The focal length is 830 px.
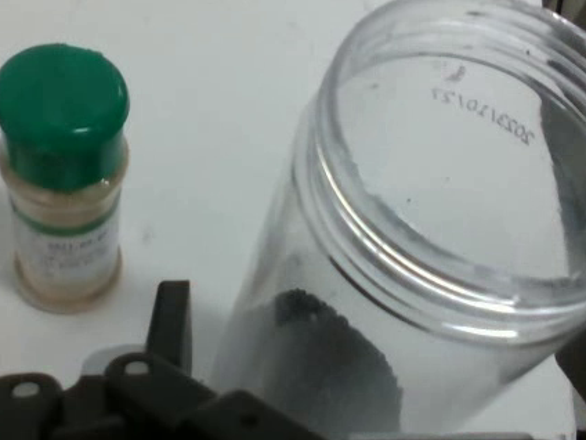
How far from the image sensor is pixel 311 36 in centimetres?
38.7

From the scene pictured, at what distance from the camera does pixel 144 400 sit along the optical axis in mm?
128

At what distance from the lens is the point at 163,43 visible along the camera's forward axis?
0.37 meters

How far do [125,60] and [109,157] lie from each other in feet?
0.46

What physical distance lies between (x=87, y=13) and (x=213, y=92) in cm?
6.8

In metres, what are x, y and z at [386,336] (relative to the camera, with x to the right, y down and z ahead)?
(0.016, 0.021, 0.149)

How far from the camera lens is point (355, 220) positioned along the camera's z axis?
0.445 feet

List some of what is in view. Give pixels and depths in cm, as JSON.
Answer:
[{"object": "jar", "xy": [465, 280], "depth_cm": 13.4}]

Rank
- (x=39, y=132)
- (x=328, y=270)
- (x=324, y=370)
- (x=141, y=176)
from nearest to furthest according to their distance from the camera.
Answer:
(x=328, y=270)
(x=324, y=370)
(x=39, y=132)
(x=141, y=176)

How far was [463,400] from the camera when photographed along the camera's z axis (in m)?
0.17

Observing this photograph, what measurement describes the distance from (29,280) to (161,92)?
0.357 feet

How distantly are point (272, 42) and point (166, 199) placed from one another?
10.0cm

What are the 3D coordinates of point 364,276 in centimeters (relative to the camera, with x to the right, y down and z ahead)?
(1.2, 0.9, 14.0)

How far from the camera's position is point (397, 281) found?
0.14 m

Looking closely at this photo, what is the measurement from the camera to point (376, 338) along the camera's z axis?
0.15 meters

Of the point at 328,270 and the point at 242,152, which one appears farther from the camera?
the point at 242,152

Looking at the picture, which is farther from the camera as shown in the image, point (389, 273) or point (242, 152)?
point (242, 152)

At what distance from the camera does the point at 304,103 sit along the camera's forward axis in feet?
1.20
